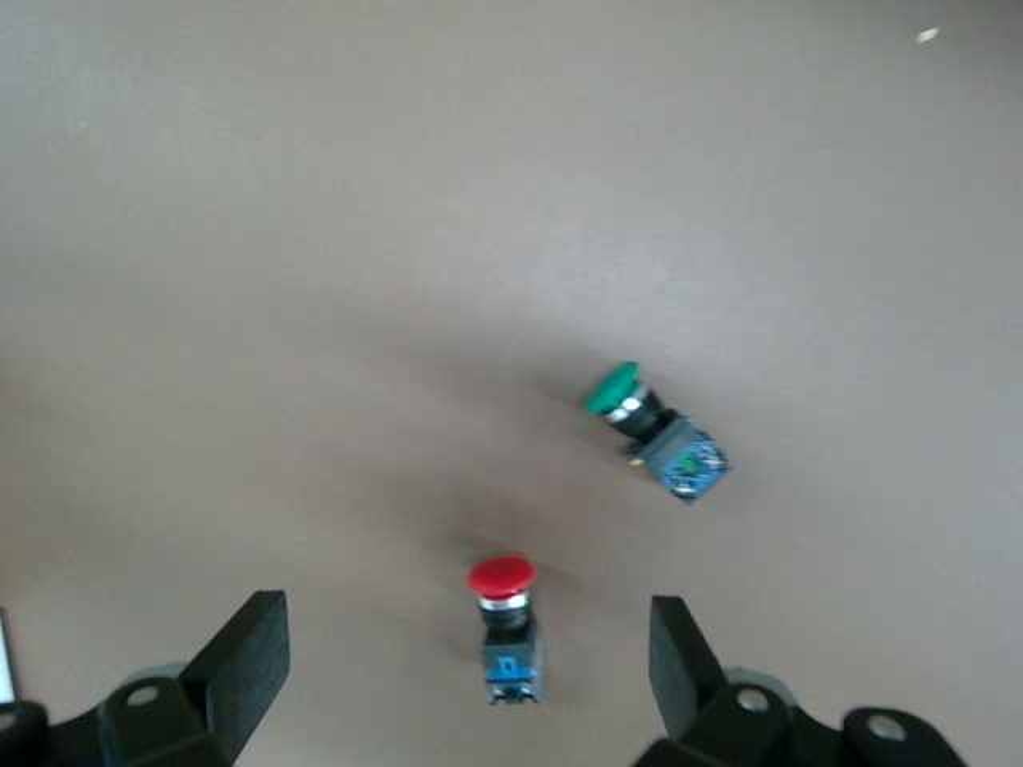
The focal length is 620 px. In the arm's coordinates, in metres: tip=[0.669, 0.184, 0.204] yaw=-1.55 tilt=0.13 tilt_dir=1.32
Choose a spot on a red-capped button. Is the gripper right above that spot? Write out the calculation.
Red-capped button: pixel (502, 576)
Going straight down, the gripper lands at: (539, 458)
Error right in the image ≈ -0.020 m
Error up in the image ≈ -0.063 m
Image right, in the arm's axes = (cos(yaw), sin(yaw)) = (cos(-1.55), sin(-1.55)) = (0.021, -1.000)
Image up, in the arm's axes = (-sin(yaw), cos(yaw)) = (1.000, 0.021)
Move = error right × image right + error up × image up = -0.020 × (0.021, -1.000) + (-0.063) × (1.000, 0.021) = (-0.063, 0.019) m
Goal = tip + move = (0.669, 0.184) + (-0.063, 0.019) = (0.606, 0.203) m
Distance to move = √((-0.063)² + 0.019²) = 0.066 m
Lined up (within 0.02 m)? 0.066 ≥ 0.02, so no
